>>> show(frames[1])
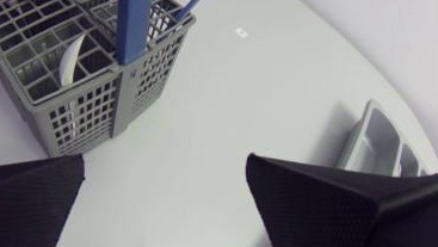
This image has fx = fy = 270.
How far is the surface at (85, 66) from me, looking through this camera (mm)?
Approximately 160 millimeters.
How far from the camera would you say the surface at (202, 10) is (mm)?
Approximately 416 millimeters.
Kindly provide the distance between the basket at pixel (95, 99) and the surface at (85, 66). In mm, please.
Approximately 26 millimeters.
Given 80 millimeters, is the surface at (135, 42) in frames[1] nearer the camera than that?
No.
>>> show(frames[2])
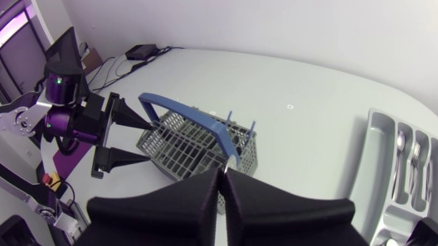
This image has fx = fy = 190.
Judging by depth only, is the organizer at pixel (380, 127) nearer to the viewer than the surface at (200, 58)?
Yes.
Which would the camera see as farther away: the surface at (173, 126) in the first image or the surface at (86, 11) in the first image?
The surface at (173, 126) in the first image.
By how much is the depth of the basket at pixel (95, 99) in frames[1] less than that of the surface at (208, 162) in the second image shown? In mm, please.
148 millimeters.
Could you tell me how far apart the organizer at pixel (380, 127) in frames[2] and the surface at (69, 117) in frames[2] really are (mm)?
Approximately 694 millimeters.
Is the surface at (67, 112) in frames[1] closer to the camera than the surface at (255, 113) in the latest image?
Yes.
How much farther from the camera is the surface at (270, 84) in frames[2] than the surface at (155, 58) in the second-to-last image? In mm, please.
408 millimeters.
